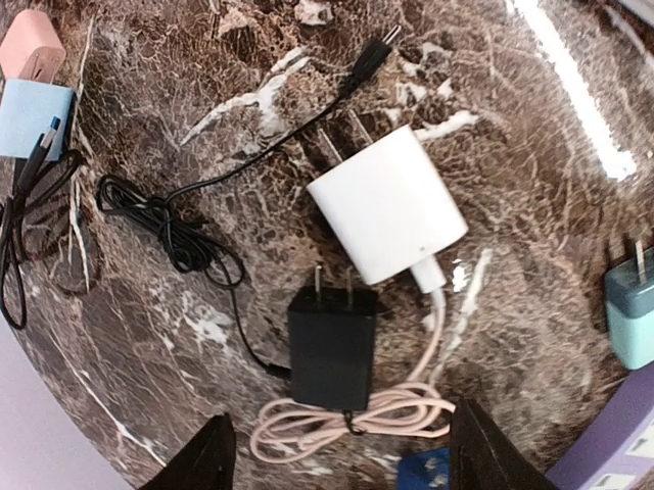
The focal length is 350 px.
the white charger at pixel (389,208) z distance from camera = 114 mm
the white charger at pixel (389,208) real width = 40 mm
